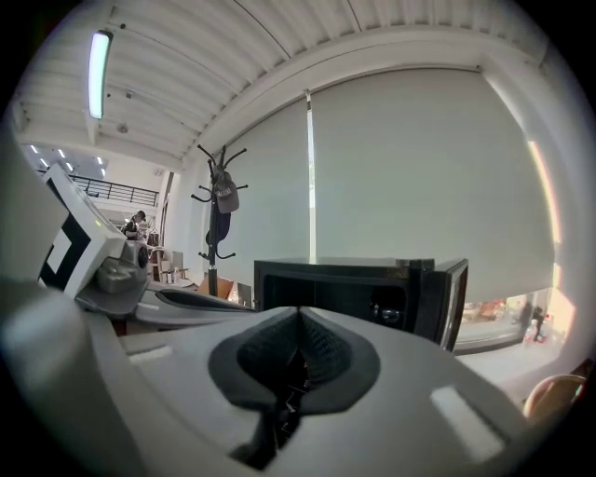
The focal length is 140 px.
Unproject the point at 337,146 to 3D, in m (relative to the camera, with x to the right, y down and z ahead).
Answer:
(0.266, -0.622, 0.862)

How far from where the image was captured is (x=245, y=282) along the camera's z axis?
4.029ft

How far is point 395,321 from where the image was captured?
8.78 inches

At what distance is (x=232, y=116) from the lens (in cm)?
136.6

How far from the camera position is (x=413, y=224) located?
0.612 metres

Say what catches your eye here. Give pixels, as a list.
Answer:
- open fridge [358,285]

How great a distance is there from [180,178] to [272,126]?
8.682 ft

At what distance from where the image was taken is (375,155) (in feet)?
2.389

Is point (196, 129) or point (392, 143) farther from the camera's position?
point (196, 129)

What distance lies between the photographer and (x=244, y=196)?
1.329m

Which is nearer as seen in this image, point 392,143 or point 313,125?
point 392,143

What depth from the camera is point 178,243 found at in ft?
6.610

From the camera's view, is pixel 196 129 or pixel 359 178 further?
pixel 196 129

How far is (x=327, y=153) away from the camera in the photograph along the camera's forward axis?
90.1cm

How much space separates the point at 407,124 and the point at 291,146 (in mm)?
878

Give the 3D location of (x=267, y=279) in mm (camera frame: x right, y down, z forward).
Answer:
(-83, 114, 356)

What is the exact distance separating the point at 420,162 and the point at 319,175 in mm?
631

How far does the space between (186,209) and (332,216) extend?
7.458 feet
